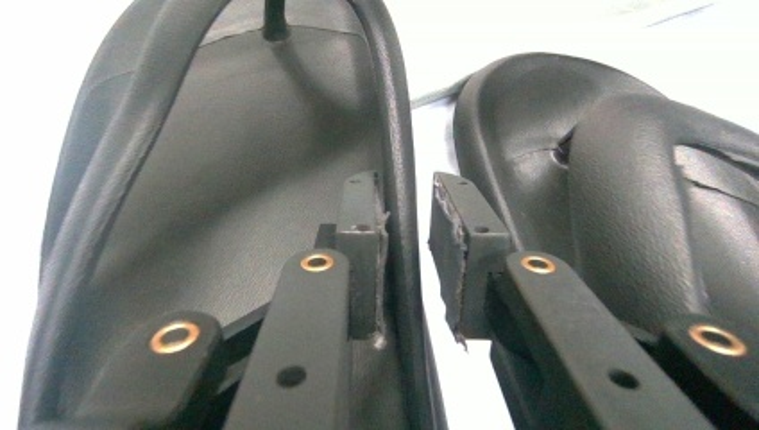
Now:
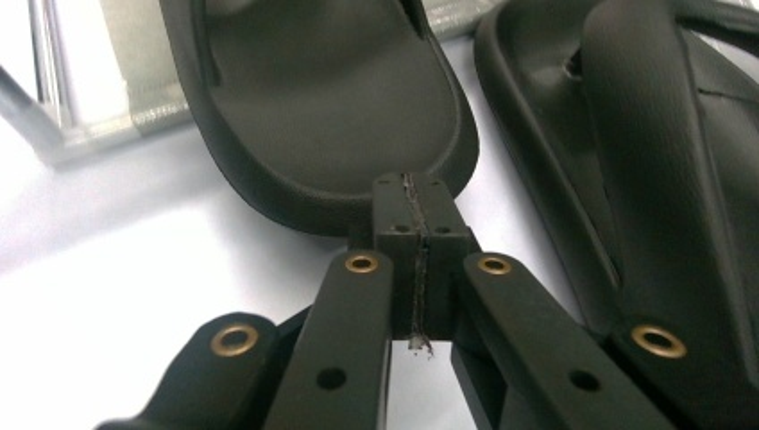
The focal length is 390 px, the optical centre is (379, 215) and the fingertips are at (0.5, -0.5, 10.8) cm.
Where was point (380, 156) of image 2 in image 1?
[322, 312]
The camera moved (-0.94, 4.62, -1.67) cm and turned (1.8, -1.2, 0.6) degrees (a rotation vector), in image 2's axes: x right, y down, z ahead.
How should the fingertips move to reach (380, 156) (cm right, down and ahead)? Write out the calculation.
In image 1: (322, 312)
Lens distortion: small
Corrected for the turn = (322, 312) rotated by (-1.8, 1.2, -0.6) degrees = (331, 325)
Shift in y = 325 − 156 = 169 px
Pixels from centre = 325 − 215 = 110 px
Depth = (focal length × move down − pixels from centre × move ahead) / shift = (390 × 4.62 − 110 × (-1.67)) / 169 = (1801.8 − (-183.7)) / 169 = 1985.5 / 169 = 11.7 cm
Right of the camera = (x − centre x) × depth / focal length = (380 − 379) × 11.7 / 390 = 0.0 cm
Down from the camera = (y − centre y) × depth / focal length = (156 − 215) × 11.7 / 390 = -1.8 cm
From the fingertips = (right, down, depth) − fingertips = (0.0, -1.8, 11.7) − (0.5, -0.5, 10.8) = (-0.5, -1.3, 0.9) cm
Between the fingers? maybe
